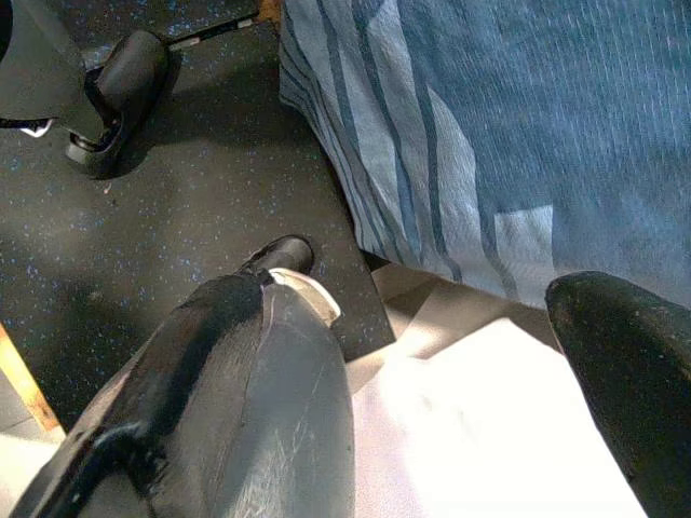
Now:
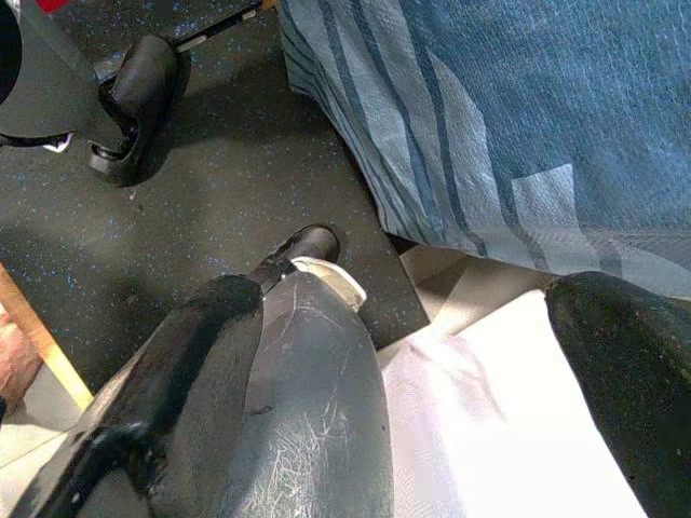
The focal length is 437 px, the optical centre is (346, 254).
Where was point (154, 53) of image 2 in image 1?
[145, 49]
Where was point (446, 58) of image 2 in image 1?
[445, 96]
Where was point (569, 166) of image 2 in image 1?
[550, 208]
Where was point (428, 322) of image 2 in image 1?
[393, 339]
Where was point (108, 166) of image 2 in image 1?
[85, 157]
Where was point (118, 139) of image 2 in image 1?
[99, 131]
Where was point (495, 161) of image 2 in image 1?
[480, 195]
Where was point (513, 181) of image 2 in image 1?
[496, 216]
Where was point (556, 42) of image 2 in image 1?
[550, 98]
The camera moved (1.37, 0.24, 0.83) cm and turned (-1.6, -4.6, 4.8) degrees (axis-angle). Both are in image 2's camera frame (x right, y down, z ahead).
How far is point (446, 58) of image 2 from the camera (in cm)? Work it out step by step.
Same point in image 1: (445, 96)
Lens distortion: small
Without the rotation = (445, 96) rotated by (1.6, 4.6, -4.8) degrees = (469, 69)
Parallax in x = 469 - 446 = 23 px
Pixels from centre = 469 - 346 = 123 px
Depth = (focal length * move right - pixels from centre * move ahead) / parallax = (437 * 1.37 - 123 * 0.83) / 23 = (598.69 - 102.09) / 23 = 496.6 / 23 = 21.6 cm
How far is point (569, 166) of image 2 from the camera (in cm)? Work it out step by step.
Same point in image 1: (550, 208)
Lens distortion: small
Without the rotation = (550, 208) rotated by (1.6, 4.6, -4.8) degrees = (590, 174)
Parallax in x = 590 - 569 = 21 px
Pixels from centre = 590 - 346 = 244 px
Depth = (focal length * move right - pixels from centre * move ahead) / parallax = (437 * 1.37 - 244 * 0.83) / 21 = (598.69 - 202.52) / 21 = 396.17 / 21 = 18.9 cm
